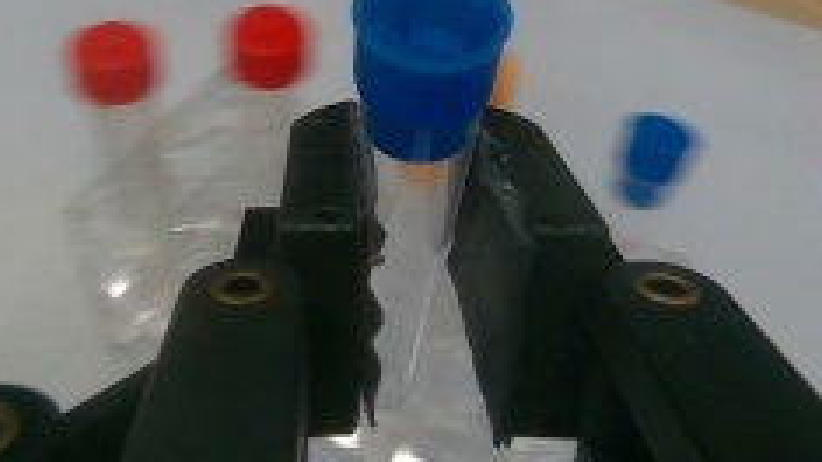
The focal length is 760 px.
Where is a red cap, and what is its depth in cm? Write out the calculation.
Location: (267, 26)
Edge pixels: (267, 5), (267, 89)
Apparent size = 89 − 5 = 84 px
Actual size ≈ 2.1 cm
Depth = focal length × actual size ÷ apparent size = 760 × 2.1 ÷ 84 = 19.0 cm
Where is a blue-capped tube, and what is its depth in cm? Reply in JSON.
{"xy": [431, 12], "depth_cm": 7.0}
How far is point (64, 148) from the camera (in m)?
0.33
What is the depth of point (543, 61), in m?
0.39
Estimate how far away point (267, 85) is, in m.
0.18
